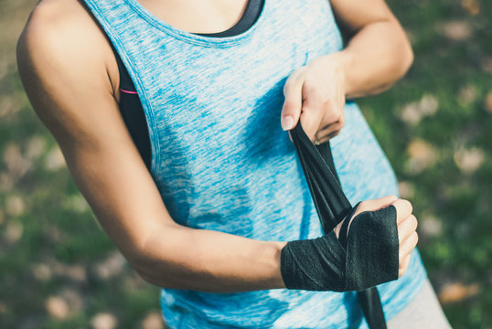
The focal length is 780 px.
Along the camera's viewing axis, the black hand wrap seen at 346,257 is 92.2 centimetres out.
